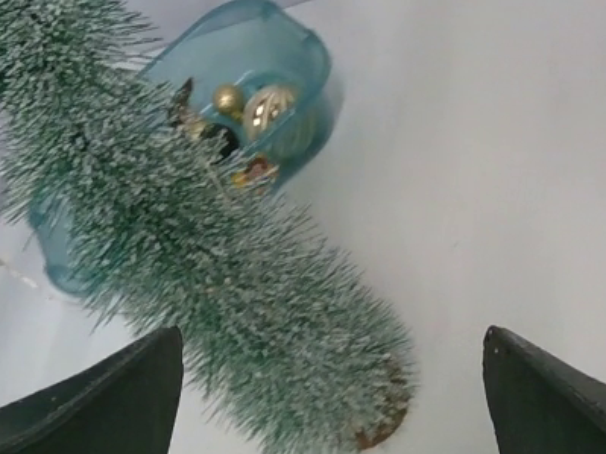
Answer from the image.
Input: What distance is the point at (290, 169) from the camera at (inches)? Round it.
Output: 25in
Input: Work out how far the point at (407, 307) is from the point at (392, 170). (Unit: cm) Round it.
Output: 15cm
